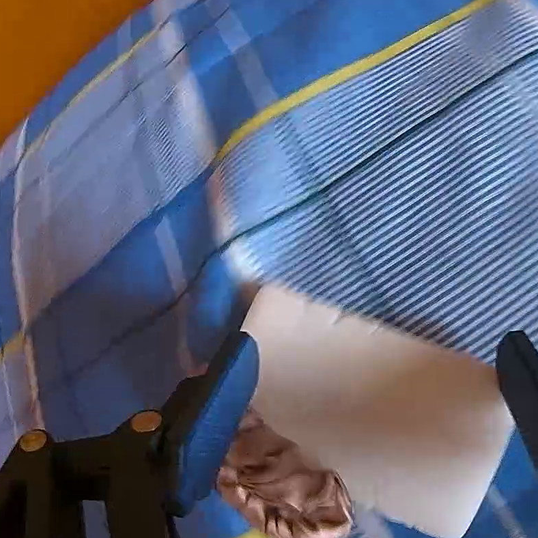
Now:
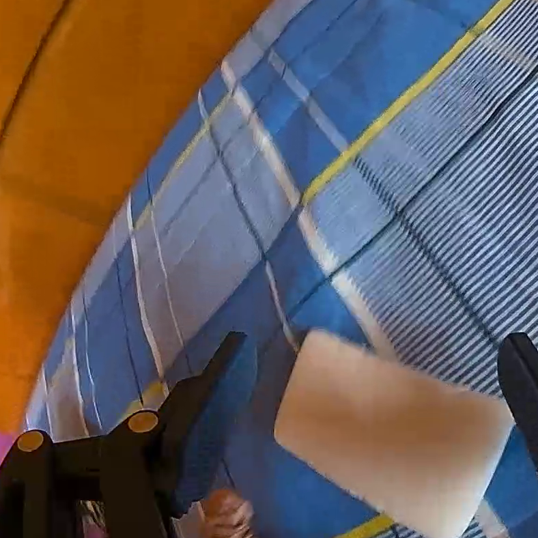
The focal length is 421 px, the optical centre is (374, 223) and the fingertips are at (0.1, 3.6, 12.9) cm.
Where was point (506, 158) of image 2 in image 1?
[449, 157]
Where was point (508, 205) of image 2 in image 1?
[444, 206]
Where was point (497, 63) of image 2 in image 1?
[457, 60]
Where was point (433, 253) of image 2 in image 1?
[354, 241]
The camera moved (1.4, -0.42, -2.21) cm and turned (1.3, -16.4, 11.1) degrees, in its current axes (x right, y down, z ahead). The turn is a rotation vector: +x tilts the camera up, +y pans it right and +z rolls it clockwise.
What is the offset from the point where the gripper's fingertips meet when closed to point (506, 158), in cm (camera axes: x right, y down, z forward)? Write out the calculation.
Match in image 1: (449, 157)
Lens distortion: small
With the camera's turn undone = (449, 157) rotated by (-1.3, 16.4, -11.1) degrees = (567, 134)
Disparity in x = 567 − 506 = 61 px
Pixels from centre = 567 − 374 = 193 px
Depth = (focal length × move right − pixels from centre × move ahead) / disparity = (421 × 1.4 − 193 × (-2.21)) / 61 = (589.4 − (-426.53)) / 61 = 1015.93 / 61 = 16.7 cm
Right of the camera ≈ 5.4 cm
Down from the camera ≈ -2.7 cm
Offset = (right, down, depth) − fingertips = (5.4, -2.7, 16.7) − (0.1, 3.6, 12.9) = (5.3, -6.3, 3.8) cm
Would closing now pinch that exact spot? no
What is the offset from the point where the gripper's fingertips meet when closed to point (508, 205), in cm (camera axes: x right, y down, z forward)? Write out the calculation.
Match in image 1: (444, 206)
Lens distortion: small
With the camera's turn undone = (444, 206) rotated by (-1.3, 16.4, -11.1) degrees = (573, 188)
Disparity in x = 573 − 508 = 65 px
Pixels from centre = 573 − 374 = 199 px
Depth = (focal length × move right − pixels from centre × move ahead) / disparity = (421 × 1.4 − 199 × (-2.21)) / 65 = (589.4 − (-439.79)) / 65 = 1029.19 / 65 = 15.8 cm
Right of the camera ≈ 5.2 cm
Down from the camera ≈ -0.7 cm
Offset = (right, down, depth) − fingertips = (5.2, -0.7, 15.8) − (0.1, 3.6, 12.9) = (5.1, -4.3, 2.9) cm
Would closing now pinch that exact spot? no
